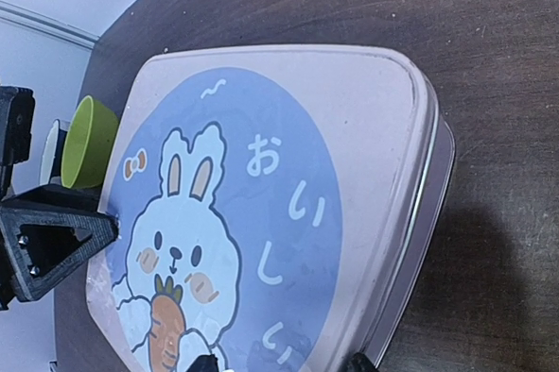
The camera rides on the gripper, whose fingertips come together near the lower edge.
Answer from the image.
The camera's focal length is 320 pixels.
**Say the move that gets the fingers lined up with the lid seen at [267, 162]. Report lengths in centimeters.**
0.5 cm left and 5.1 cm up

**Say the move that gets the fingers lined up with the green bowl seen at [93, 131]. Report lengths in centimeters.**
19.1 cm left and 3.3 cm up

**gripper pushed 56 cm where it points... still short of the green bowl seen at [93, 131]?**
No

